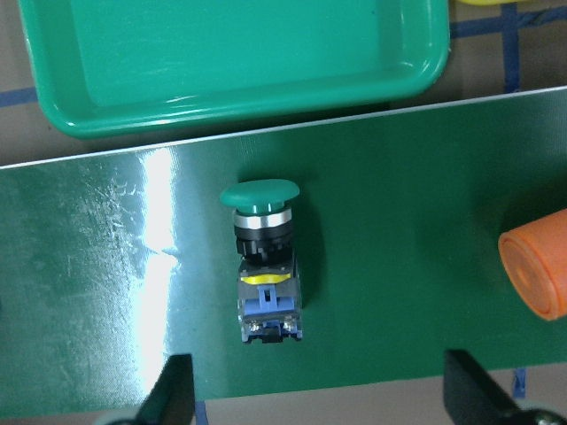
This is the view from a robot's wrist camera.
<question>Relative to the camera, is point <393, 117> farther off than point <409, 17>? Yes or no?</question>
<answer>No.</answer>
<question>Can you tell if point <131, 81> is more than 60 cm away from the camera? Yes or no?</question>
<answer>No.</answer>
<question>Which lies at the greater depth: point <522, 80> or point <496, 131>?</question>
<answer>Point <522, 80>.</answer>
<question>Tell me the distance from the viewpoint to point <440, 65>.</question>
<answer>23.6 cm.</answer>
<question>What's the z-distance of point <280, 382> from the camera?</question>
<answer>23.6 cm.</answer>
